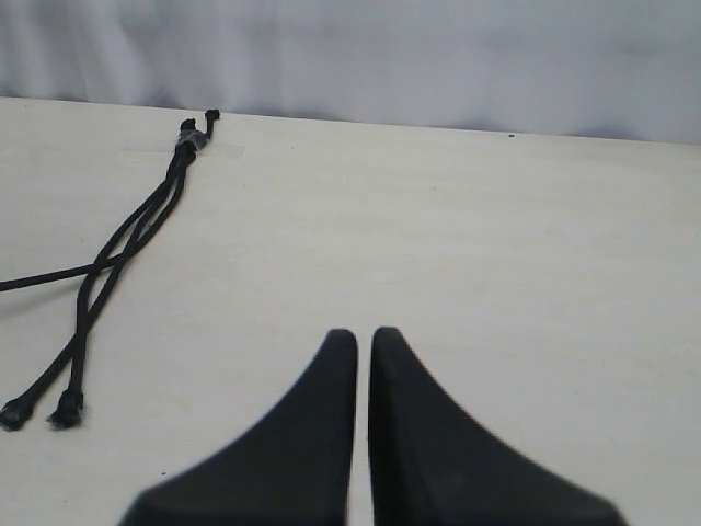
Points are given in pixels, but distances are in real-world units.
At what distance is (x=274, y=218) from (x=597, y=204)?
32.6 cm

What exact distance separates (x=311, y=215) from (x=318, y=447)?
1.472 ft

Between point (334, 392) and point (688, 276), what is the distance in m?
0.47

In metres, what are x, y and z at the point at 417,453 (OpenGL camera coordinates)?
(0.009, -0.027, -0.068)

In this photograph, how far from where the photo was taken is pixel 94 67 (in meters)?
0.70

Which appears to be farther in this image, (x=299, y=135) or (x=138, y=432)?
(x=299, y=135)

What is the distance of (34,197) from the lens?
0.52 metres

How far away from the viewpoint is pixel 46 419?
318 mm

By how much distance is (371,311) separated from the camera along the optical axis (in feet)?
1.33

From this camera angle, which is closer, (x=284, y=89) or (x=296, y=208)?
(x=296, y=208)

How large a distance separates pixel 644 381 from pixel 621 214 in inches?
8.92

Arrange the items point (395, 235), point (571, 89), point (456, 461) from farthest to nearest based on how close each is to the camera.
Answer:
point (571, 89), point (395, 235), point (456, 461)

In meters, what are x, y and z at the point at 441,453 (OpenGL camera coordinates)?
(0.012, -0.027, -0.068)

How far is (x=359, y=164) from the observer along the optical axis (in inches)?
23.82

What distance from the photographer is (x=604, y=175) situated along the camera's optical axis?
0.61 m

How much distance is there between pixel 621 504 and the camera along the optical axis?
0.945 ft

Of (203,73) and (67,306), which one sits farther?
(203,73)

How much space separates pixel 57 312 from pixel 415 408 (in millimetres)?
379

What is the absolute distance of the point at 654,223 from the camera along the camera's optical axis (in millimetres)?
525

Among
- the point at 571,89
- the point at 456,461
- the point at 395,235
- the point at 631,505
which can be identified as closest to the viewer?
the point at 456,461

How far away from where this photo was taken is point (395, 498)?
7.2 cm

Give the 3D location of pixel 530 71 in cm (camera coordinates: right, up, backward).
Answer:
(22.0, 20.4, -65.8)

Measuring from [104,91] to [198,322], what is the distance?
0.48 metres
